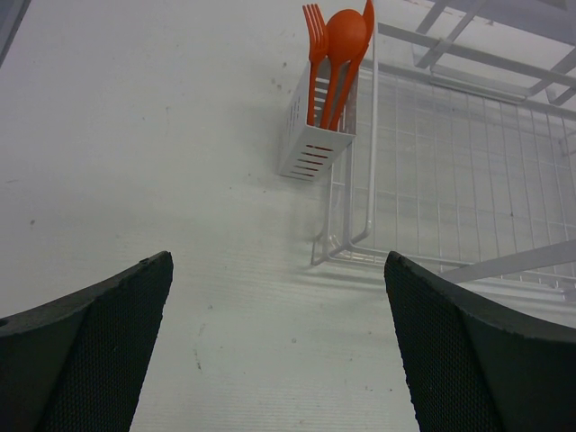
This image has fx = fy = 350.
farther from camera: the cutlery holder near [315, 145] or the spot at pixel [433, 370]?
Options: the cutlery holder near [315, 145] | the spot at pixel [433, 370]
Answer: the cutlery holder near [315, 145]
Could you estimate how far the spot at pixel [502, 132] is from the camera?
Options: 0.52 m | 0.81 m | 1.27 m | 0.33 m
Answer: 0.52 m
Depth reading at the spot at pixel [166, 374]?
Options: 0.33 m | 0.60 m
Answer: 0.33 m
Judging from the image, how far is the cutlery holder near [315, 145] from the spot at pixel [502, 132]?
Options: 0.23 m | 0.84 m | 0.35 m | 0.54 m
Answer: 0.35 m
Could you estimate how much farther the spot at pixel [111, 134] is from the camera than the spot at pixel [445, 332]?
Options: 0.14 m | 0.30 m
Answer: 0.30 m
I need to know which is nearer the camera, the spot at pixel [43, 299] or the spot at pixel [139, 321].
Options: the spot at pixel [139, 321] | the spot at pixel [43, 299]
Answer: the spot at pixel [139, 321]
